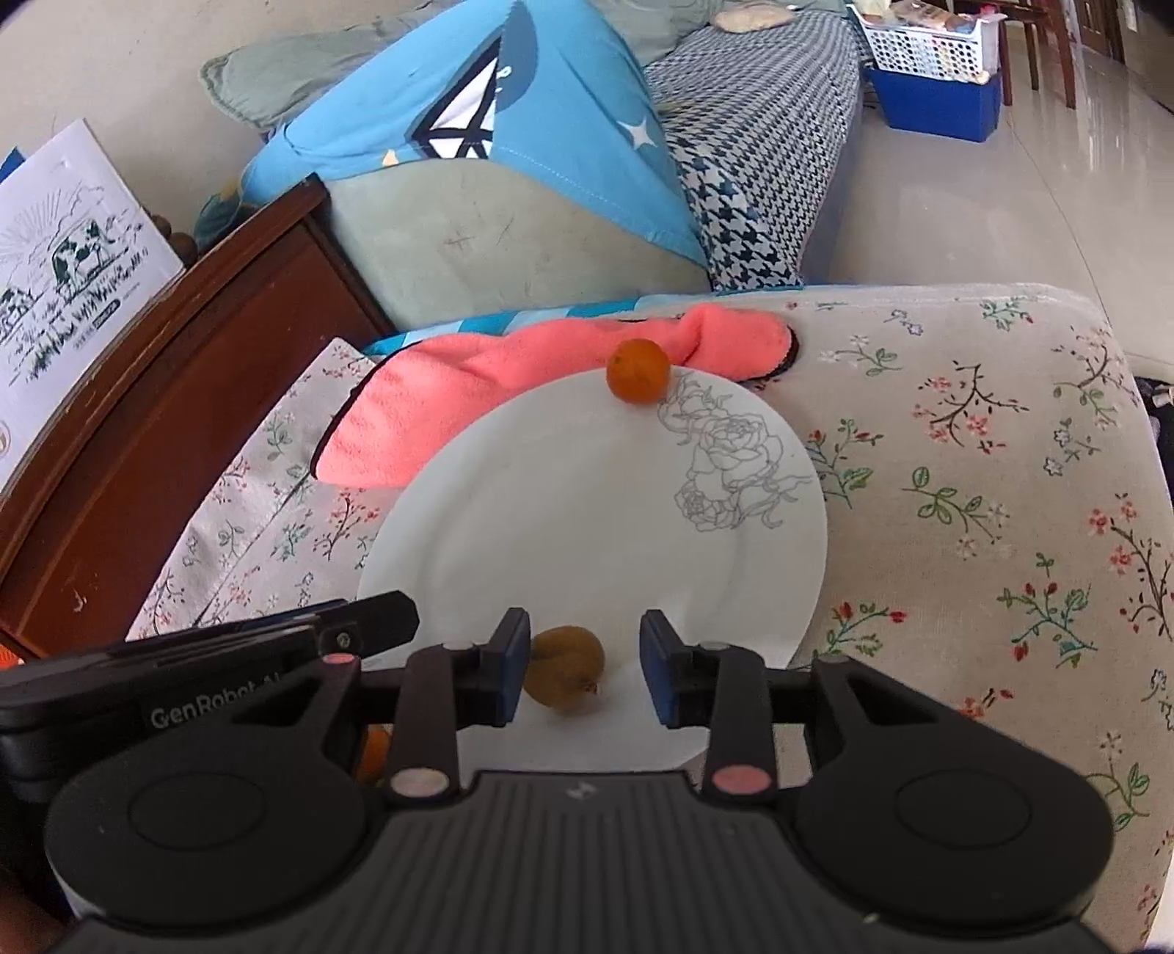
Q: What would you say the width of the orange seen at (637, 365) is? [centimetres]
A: The physical width of the orange seen at (637, 365) comes out to 3.0 centimetres.
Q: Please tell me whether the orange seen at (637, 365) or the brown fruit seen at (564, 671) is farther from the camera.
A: Of the two, the orange seen at (637, 365) and the brown fruit seen at (564, 671), the farther is the orange.
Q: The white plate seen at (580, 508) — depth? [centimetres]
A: The z-distance from the camera to the white plate seen at (580, 508) is 23.9 centimetres.
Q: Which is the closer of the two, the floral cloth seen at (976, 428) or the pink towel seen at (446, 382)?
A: Between the floral cloth seen at (976, 428) and the pink towel seen at (446, 382), the one closer to the camera is the floral cloth.
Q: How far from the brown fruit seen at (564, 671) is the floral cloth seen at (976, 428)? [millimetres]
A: The distance from the floral cloth seen at (976, 428) to the brown fruit seen at (564, 671) is 195 millimetres.
